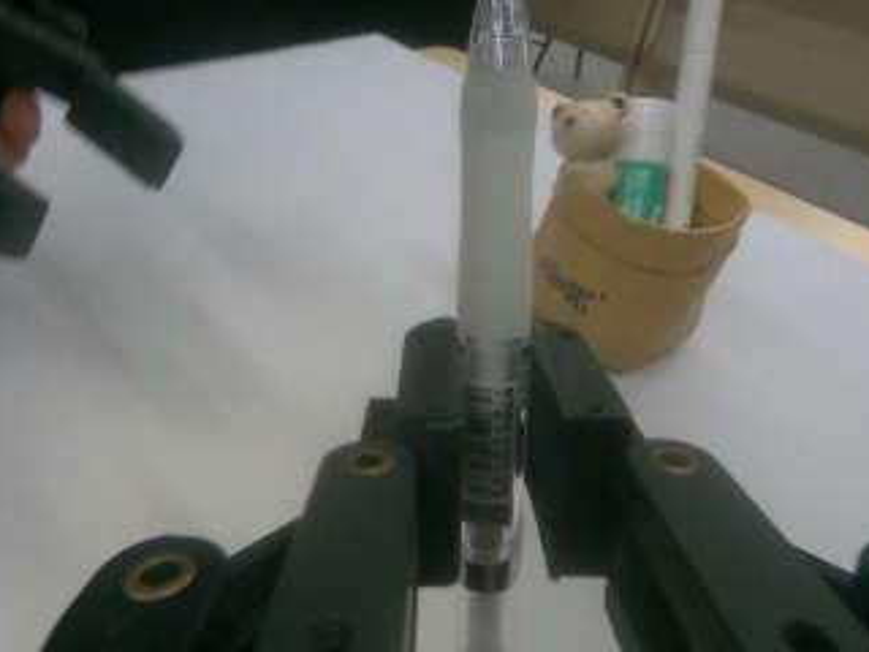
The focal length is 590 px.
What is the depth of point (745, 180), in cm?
47.9
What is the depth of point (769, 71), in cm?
145.3
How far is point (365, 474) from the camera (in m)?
0.067
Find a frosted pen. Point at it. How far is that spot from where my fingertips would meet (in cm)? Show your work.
Where the fingertips would meet: at (483, 360), depth ≈ 11.2 cm
Frosted pen: at (498, 88), depth ≈ 8.5 cm
Ahead = object depth - fingertip depth = 8.5 - 11.2 = -2.7 cm
Right of the fingertips ≈ 0.0 cm
Down from the fingertips ≈ -4.1 cm
Straight-line distance = √(ahead² + right² + down²) = √((-2.7)² + 0.0² + (-4.1)²) = 4.9 cm
